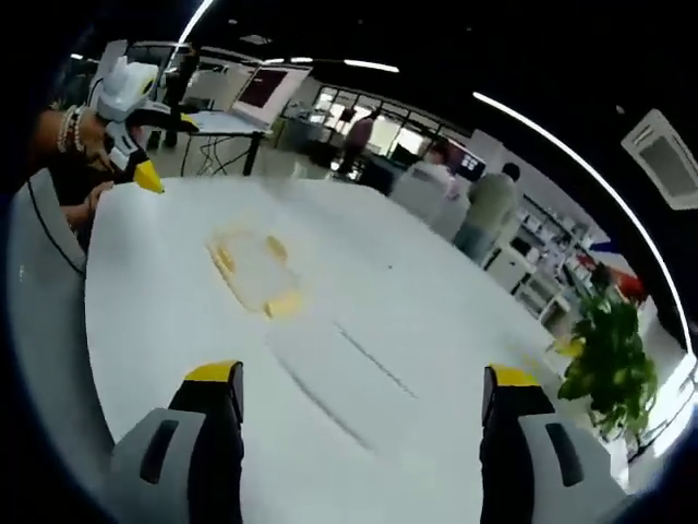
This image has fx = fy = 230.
distance from camera to the container at (253, 270) in centimeters?
Answer: Approx. 33.8 centimetres
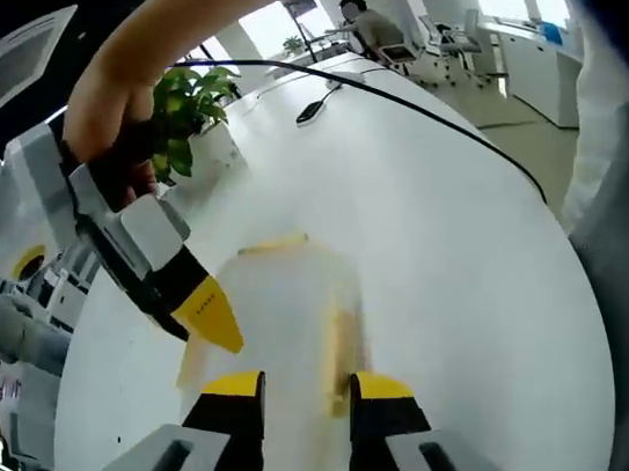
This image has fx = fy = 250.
distance from camera to the white table at (452, 240) in centimeters?
Answer: Approx. 20.6 centimetres
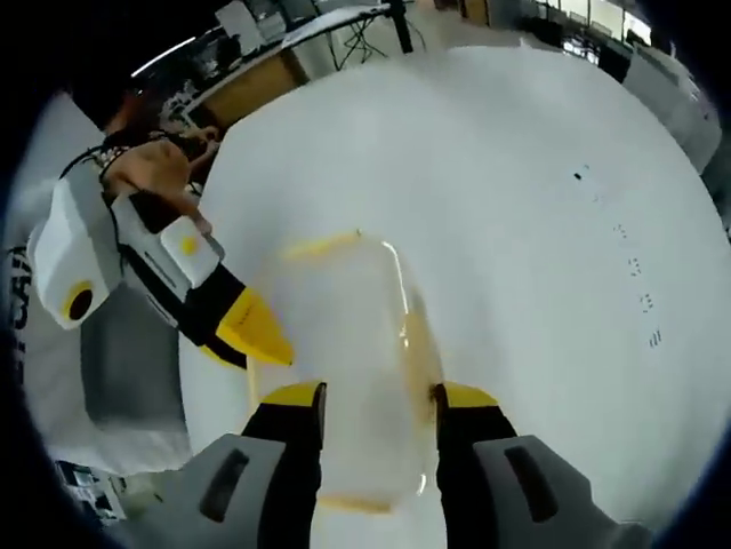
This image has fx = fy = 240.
distance from camera to the container at (343, 343) in centimeters?
Answer: Approx. 20.9 centimetres
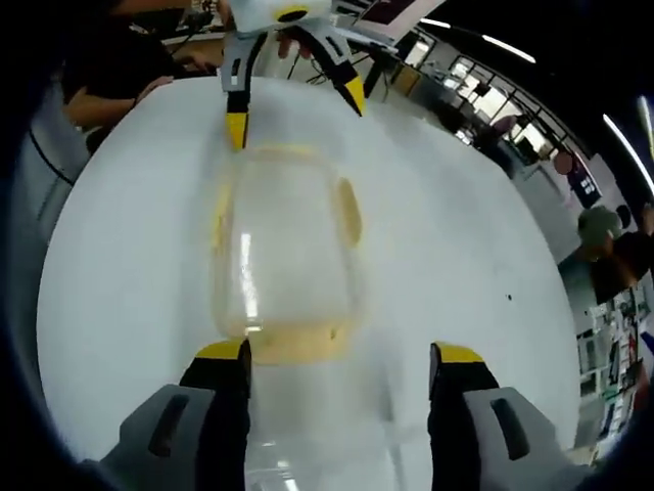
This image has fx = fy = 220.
distance from camera to the side latch at (349, 210) in centimeters?
Answer: Approx. 21.2 centimetres
